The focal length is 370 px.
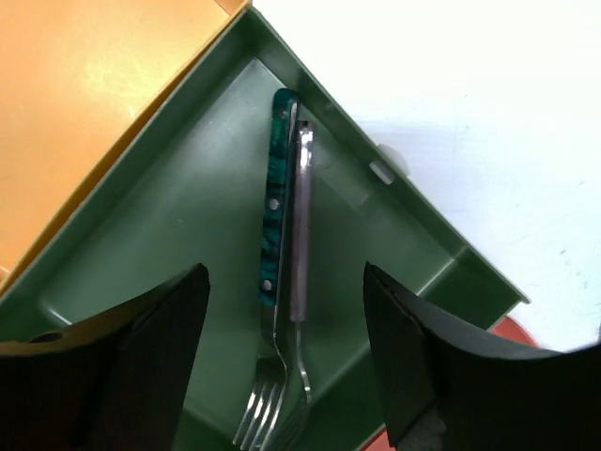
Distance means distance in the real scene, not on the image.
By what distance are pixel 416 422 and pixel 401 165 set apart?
0.17 m

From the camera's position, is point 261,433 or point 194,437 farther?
point 261,433

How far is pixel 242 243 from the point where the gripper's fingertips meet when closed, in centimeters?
7.6

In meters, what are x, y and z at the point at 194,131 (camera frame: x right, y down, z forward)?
(-0.058, -0.055, 0.201)

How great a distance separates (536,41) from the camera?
21.5cm

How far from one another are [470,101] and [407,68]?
0.146 ft

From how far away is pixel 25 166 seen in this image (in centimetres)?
19.5

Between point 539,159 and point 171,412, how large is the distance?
0.812ft

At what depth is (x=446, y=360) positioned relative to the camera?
6.5 cm

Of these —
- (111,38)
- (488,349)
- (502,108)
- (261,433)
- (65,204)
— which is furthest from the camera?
(261,433)

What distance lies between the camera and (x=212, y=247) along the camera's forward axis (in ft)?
0.71

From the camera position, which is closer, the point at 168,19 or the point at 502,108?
the point at 168,19

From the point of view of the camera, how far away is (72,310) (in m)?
0.22

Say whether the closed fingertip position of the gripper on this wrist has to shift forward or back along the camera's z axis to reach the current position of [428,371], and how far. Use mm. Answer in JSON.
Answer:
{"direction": "back", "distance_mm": 76}

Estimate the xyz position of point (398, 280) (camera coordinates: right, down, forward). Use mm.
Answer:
(63, 32, 238)

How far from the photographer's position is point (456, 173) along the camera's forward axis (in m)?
0.23

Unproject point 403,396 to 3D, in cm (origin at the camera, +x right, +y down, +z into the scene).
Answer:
(2.6, 4.1, 9.1)

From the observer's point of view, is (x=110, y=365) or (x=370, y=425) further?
(x=370, y=425)

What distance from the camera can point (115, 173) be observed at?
0.16 metres

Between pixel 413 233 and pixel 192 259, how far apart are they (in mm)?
136

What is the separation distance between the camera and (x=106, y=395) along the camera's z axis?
0.07 metres

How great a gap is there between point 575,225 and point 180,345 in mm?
262

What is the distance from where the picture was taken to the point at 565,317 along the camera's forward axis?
262 millimetres

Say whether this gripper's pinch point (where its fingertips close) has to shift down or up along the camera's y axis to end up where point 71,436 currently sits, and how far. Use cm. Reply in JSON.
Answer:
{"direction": "down", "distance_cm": 2.0}

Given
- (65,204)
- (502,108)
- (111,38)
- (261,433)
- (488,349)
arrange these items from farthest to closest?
(261,433)
(502,108)
(111,38)
(65,204)
(488,349)

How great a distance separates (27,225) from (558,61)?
0.32 metres

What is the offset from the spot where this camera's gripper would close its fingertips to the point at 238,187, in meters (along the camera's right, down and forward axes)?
(-0.029, -0.041, 0.061)
